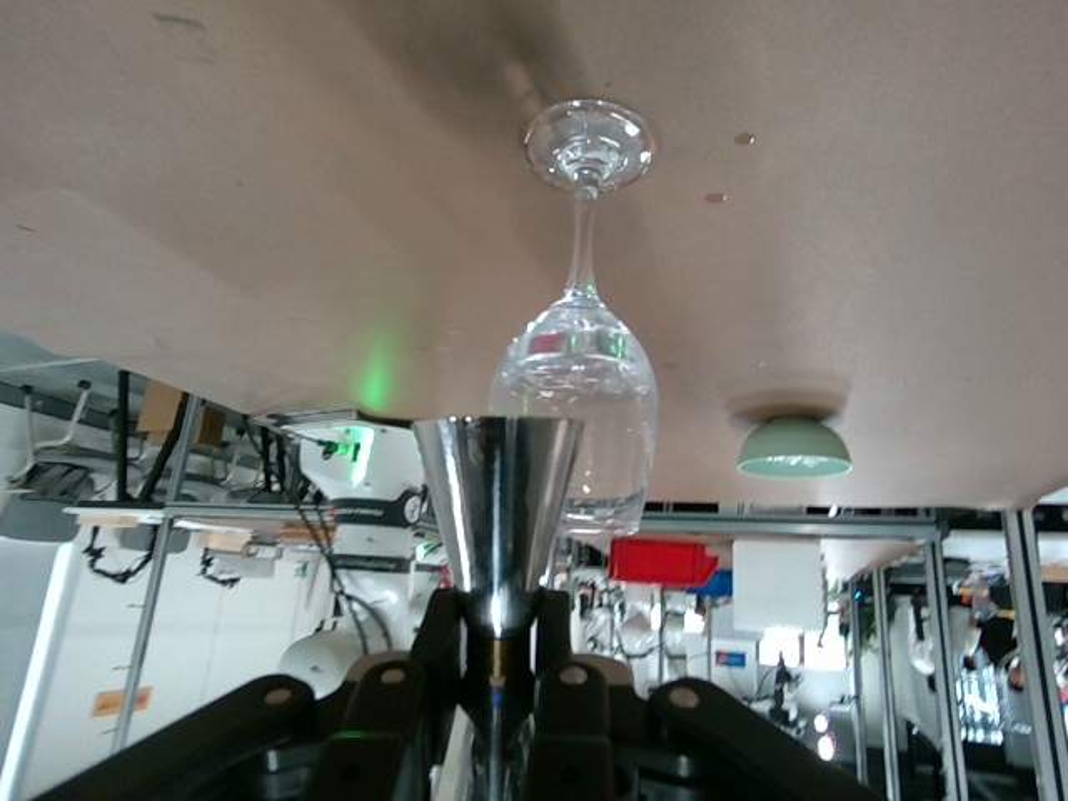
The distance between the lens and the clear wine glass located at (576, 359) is 28.1cm.
